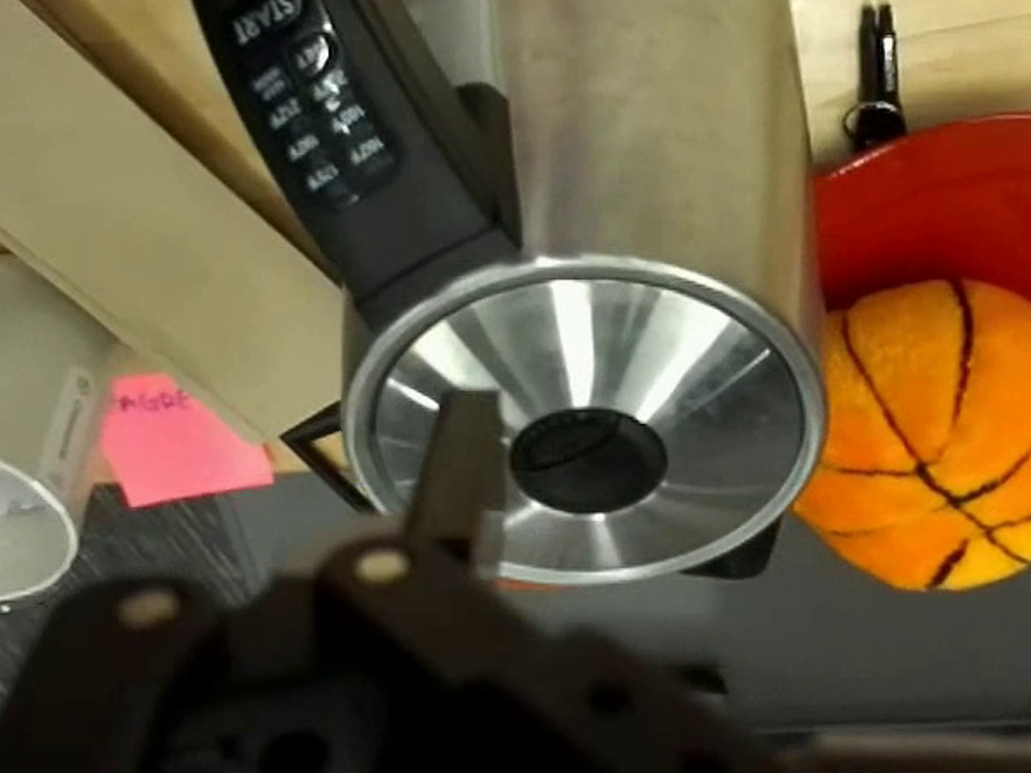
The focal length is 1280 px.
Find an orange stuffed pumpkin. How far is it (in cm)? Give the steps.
Location: (950, 426)
Endpoints: (936, 590), (989, 284)
Size in pixels = sqrt((989 - 936)^2 + (590 - 284)^2) = 311 px
Real size: about 13.3 cm
Depth = focal length * real size / size in pixels = 1280 * 13.3 / 311 = 54.7 cm
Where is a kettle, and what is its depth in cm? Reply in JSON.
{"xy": [645, 59], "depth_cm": 32.0}
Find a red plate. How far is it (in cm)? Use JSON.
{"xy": [1019, 183], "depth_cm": 53.3}
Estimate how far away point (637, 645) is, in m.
2.762
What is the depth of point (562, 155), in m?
0.294
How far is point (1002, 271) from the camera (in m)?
0.565
